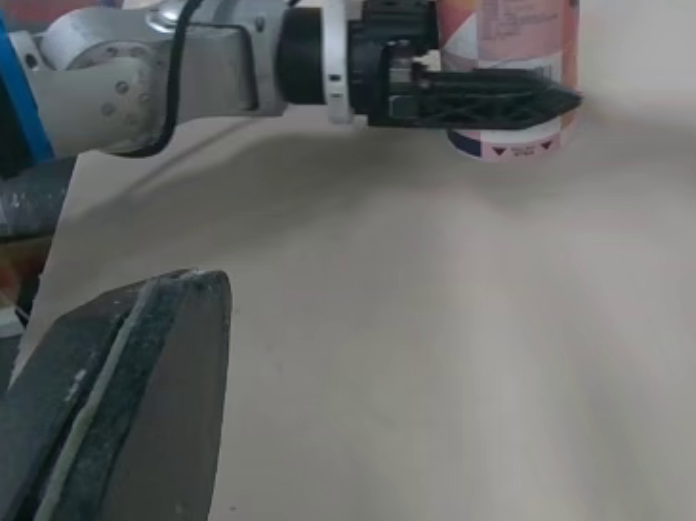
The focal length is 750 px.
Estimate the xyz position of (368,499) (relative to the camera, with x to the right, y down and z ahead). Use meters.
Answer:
(0.006, 0.067, 0.213)

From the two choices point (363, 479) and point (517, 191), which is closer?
point (363, 479)

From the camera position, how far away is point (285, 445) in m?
0.234

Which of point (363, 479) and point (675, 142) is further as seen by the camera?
point (675, 142)

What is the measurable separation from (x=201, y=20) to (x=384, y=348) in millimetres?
179

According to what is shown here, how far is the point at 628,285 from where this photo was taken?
26.2 cm

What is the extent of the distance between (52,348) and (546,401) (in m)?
0.182

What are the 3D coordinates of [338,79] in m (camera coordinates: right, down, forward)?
(-0.004, -0.080, 0.329)

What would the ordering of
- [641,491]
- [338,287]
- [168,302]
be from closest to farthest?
[168,302] → [641,491] → [338,287]

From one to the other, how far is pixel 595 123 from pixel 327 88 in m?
0.134

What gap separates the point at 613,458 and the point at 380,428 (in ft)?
0.227

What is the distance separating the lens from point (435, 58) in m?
0.394

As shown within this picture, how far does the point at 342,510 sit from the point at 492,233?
13.6cm

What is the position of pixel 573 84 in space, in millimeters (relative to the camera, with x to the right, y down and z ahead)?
(103, -80, 332)

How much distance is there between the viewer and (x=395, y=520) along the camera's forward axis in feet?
0.678

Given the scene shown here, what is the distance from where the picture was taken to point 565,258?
0.923ft

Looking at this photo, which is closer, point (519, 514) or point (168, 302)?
point (168, 302)

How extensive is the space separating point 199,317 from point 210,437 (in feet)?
0.048

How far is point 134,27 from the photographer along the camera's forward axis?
33.7cm

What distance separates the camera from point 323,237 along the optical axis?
0.322 metres

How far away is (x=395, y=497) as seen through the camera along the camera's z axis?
21.2cm

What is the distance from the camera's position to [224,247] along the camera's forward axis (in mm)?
330

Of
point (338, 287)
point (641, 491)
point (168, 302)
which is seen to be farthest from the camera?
point (338, 287)
